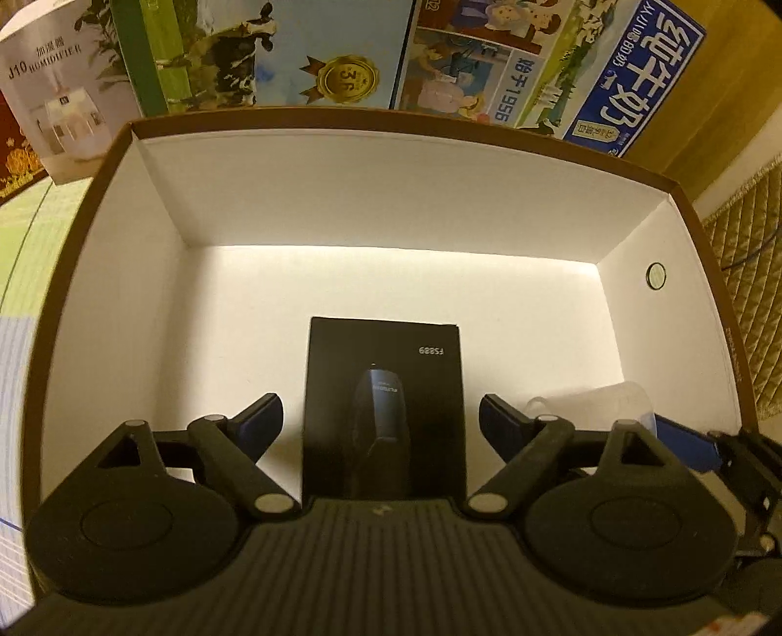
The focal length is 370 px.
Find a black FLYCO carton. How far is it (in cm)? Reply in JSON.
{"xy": [384, 400], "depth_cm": 15.8}
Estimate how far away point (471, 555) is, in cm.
4.7
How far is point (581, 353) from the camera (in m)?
0.246
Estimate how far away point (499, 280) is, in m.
0.260
